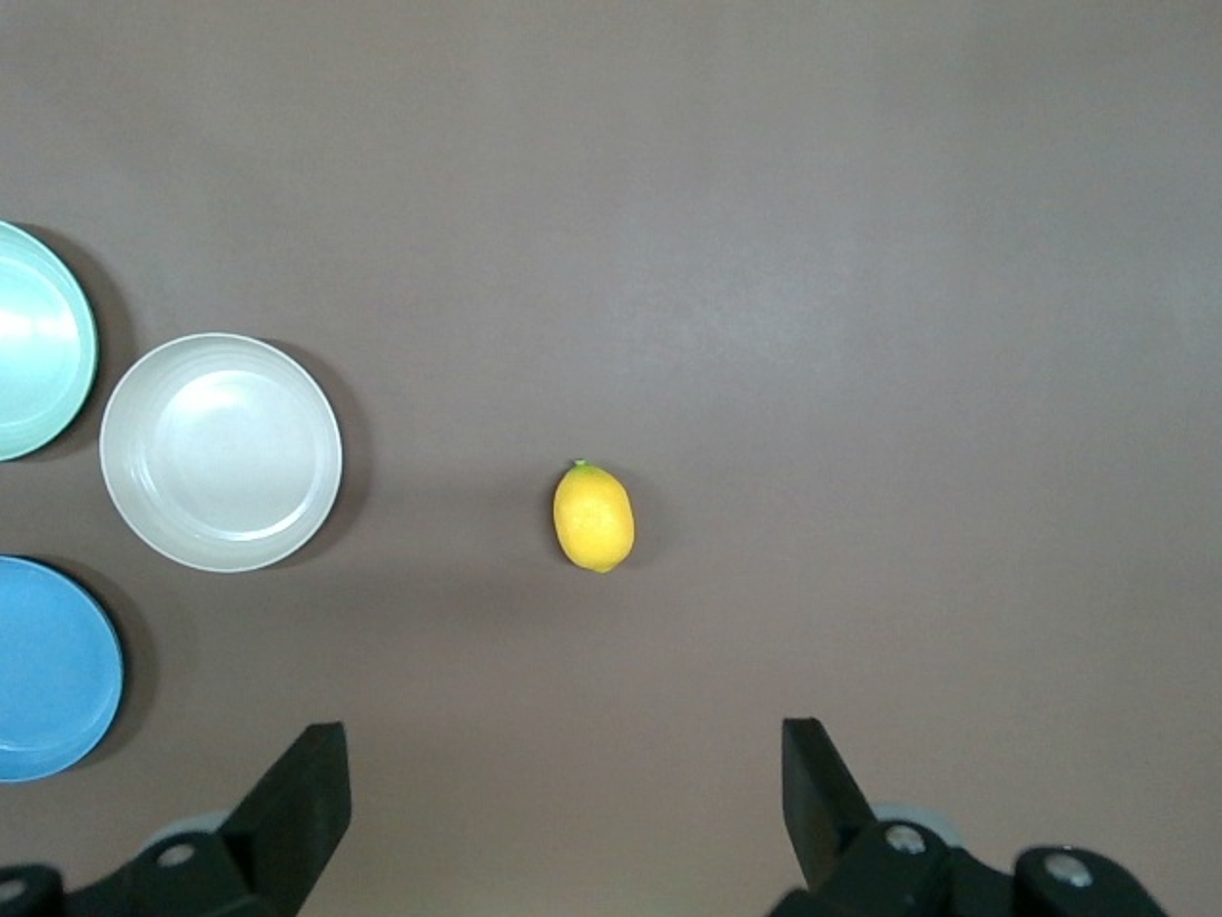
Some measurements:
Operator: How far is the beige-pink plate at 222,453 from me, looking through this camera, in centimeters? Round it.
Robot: 62
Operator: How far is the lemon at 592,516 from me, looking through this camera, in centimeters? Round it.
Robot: 58
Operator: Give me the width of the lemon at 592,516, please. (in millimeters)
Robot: 66
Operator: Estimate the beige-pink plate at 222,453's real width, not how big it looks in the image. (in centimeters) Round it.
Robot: 20
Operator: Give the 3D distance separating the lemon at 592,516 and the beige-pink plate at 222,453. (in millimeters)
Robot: 322
